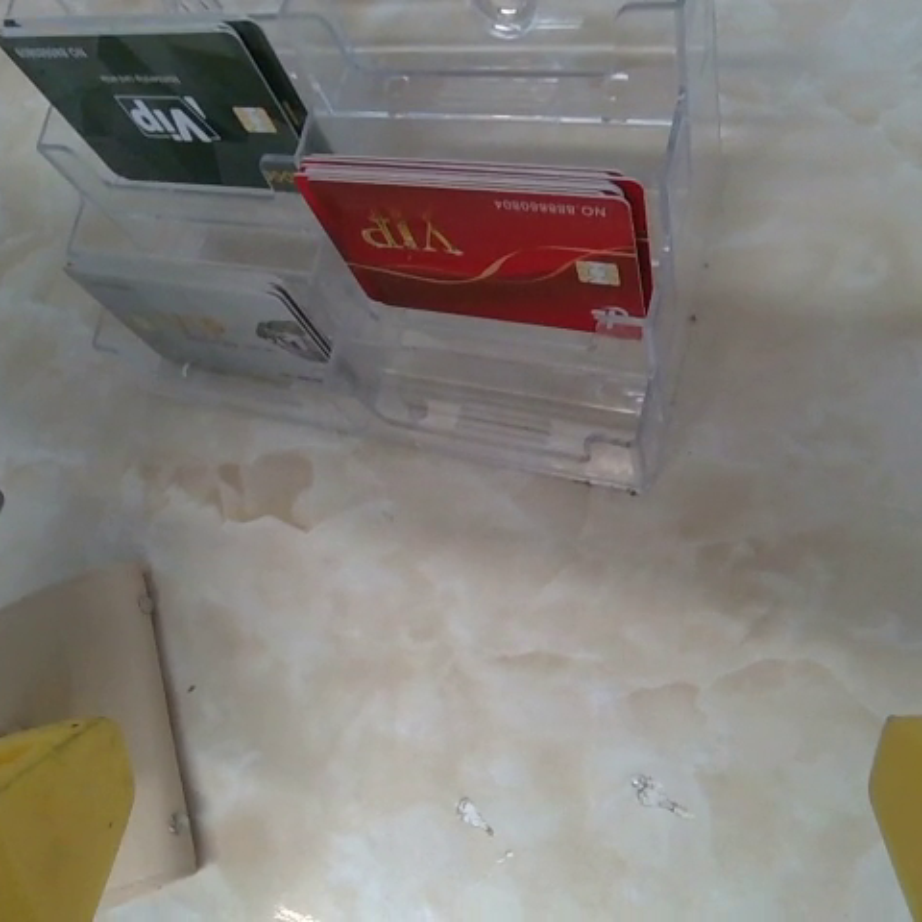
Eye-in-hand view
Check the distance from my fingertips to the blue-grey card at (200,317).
approx. 0.197 m
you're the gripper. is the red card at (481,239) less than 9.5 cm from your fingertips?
no
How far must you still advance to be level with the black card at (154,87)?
approx. 0.167 m
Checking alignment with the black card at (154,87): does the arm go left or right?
left
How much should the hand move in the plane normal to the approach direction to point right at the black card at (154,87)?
left by 0.096 m, up by 0.078 m
